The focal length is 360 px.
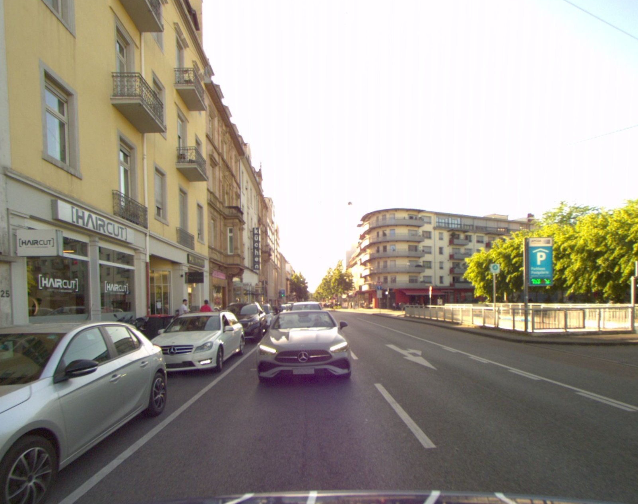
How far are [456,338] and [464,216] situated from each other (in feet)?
209

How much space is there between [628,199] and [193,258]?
157ft

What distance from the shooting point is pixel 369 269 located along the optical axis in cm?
6847

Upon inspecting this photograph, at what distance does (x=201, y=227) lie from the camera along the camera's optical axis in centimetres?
2309

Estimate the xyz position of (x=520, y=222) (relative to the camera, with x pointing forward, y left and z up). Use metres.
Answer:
(80.92, -43.53, 5.87)

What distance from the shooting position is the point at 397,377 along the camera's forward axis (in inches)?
297

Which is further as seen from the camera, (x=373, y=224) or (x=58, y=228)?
(x=373, y=224)

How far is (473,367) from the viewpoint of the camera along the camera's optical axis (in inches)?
335

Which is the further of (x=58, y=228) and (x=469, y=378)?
(x=58, y=228)

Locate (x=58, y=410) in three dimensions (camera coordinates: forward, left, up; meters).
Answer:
(2.95, 2.29, -1.38)

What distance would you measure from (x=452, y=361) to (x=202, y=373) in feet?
21.2

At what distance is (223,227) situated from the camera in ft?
93.1

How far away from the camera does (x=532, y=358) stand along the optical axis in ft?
33.3

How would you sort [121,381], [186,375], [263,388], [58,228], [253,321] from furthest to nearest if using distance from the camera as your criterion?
1. [253,321]
2. [58,228]
3. [186,375]
4. [263,388]
5. [121,381]

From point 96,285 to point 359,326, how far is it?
15034 mm

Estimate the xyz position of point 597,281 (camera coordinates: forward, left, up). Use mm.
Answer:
(25026, -19011, -2079)

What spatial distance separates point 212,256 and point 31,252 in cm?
1667

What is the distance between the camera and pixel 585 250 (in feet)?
86.5

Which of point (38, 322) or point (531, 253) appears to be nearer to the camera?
point (38, 322)

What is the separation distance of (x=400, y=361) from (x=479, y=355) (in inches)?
114

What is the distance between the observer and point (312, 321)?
32.0ft

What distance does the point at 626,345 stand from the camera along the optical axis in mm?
11477

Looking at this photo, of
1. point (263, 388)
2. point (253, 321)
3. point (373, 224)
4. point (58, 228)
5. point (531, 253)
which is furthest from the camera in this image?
point (373, 224)
